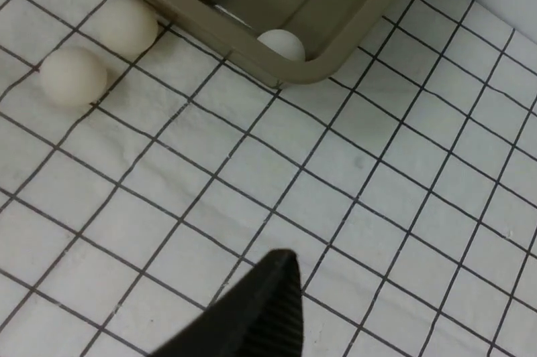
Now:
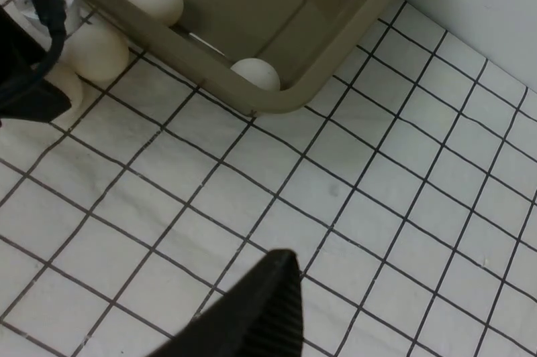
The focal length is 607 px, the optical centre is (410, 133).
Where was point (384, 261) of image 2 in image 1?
[409, 233]
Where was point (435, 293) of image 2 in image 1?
[460, 264]
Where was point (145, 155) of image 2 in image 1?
[172, 127]
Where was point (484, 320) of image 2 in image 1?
[508, 291]
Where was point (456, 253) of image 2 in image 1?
[481, 225]
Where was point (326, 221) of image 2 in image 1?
[351, 193]
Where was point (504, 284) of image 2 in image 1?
[529, 256]
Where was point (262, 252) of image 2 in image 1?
[289, 223]
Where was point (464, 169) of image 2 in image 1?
[489, 141]
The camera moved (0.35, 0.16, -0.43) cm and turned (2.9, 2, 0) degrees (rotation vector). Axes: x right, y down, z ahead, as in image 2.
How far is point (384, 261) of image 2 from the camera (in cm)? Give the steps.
Same point in image 1: (409, 233)
Lens distortion: small
Corrected for the turn = (409, 233) rotated by (-2.9, -2, 0) degrees = (388, 265)
Parallax in x = 388 - 384 = 4 px, too small to triangulate
Depth ≈ 47.9 cm
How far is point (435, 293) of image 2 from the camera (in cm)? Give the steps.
Same point in image 1: (460, 264)
Lens distortion: small
Corrected for the turn = (460, 264) rotated by (-2.9, -2, 0) degrees = (439, 296)
Parallax in x = 439 - 435 = 4 px, too small to triangulate
Depth ≈ 48.4 cm
